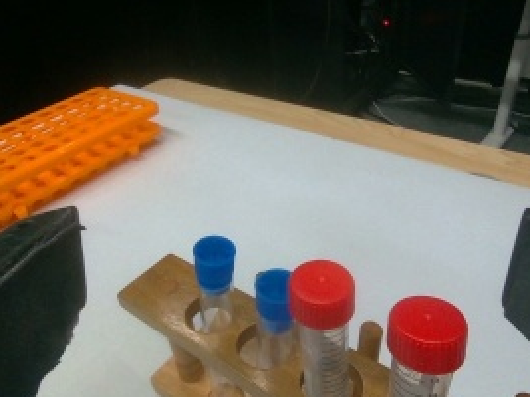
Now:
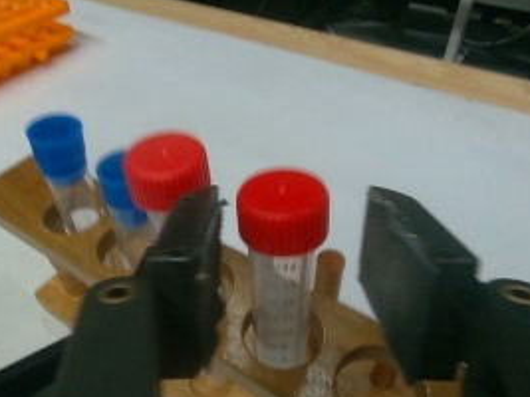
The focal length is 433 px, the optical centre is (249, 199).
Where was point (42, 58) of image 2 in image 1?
[134, 152]
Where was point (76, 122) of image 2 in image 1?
[229, 242]
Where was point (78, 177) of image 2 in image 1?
[227, 288]
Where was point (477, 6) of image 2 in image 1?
[524, 82]
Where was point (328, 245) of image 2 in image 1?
hidden
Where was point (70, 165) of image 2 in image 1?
[224, 280]
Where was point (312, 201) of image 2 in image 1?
[456, 329]
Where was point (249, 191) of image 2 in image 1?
[399, 315]
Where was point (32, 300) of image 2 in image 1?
[146, 385]
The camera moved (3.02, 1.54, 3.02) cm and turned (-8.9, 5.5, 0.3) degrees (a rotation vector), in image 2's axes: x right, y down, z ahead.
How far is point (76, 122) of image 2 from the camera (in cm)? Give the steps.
Match in image 1: (229, 242)
Lens distortion: small
With the camera's turn undone = (229, 242) rotated by (8.9, -5.5, -0.3) degrees = (187, 175)
Parallax in x = 187 - 76 = 111 px
Pixels from centre = 187 - 249 = -62 px
Depth = (focal length × move right - pixels from centre × move ahead) / parallax = (433 × 3.02 - (-62) × 3.02) / 111 = (1307.66 - (-187.24)) / 111 = 1494.9 / 111 = 13.5 cm
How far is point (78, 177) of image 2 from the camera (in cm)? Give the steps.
Match in image 1: (227, 288)
Lens distortion: small
With the camera's turn undone = (227, 288) rotated by (8.9, -5.5, -0.3) degrees = (186, 220)
Parallax in x = 186 - 78 = 108 px
Pixels from centre = 186 - 249 = -63 px
Depth = (focal length × move right - pixels from centre × move ahead) / parallax = (433 × 3.02 - (-63) × 3.02) / 108 = (1307.66 - (-190.26)) / 108 = 1497.92 / 108 = 13.9 cm
